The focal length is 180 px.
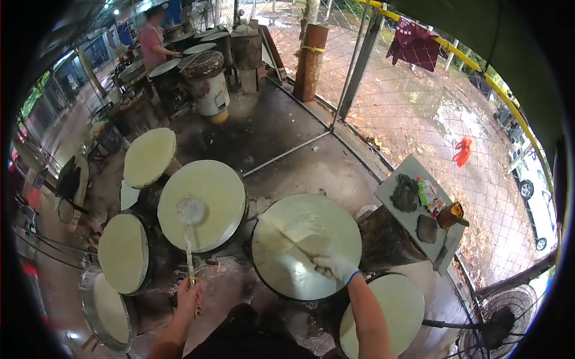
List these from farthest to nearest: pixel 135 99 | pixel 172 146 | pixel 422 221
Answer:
pixel 135 99, pixel 172 146, pixel 422 221

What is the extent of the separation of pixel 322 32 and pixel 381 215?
201.6 cm

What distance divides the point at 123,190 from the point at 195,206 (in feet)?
3.581

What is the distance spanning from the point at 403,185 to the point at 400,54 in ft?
4.595

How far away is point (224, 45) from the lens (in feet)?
6.074

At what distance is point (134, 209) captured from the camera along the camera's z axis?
97.5cm

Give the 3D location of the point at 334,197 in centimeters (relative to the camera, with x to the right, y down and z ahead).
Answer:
(40.1, 13.5, 159.7)

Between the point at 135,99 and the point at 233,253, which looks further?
the point at 135,99

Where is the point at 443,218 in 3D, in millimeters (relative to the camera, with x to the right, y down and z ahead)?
(649, 151, 561)

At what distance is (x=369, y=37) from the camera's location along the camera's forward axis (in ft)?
4.091

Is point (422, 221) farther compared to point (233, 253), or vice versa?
point (233, 253)

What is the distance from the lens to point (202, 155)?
184.8 centimetres

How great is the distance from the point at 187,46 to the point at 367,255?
3177 mm

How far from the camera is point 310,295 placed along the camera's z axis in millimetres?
532

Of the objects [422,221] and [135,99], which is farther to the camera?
[135,99]

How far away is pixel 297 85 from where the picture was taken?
2226mm

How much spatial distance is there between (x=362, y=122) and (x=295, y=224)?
210.1 centimetres

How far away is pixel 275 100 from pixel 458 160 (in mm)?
2194

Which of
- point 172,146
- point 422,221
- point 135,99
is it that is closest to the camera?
point 422,221

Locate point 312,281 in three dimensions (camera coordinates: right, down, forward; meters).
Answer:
(0.081, 0.338, 0.560)

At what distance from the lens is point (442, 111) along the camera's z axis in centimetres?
312.2

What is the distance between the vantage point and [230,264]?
128.3 cm

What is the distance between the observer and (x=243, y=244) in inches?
32.81
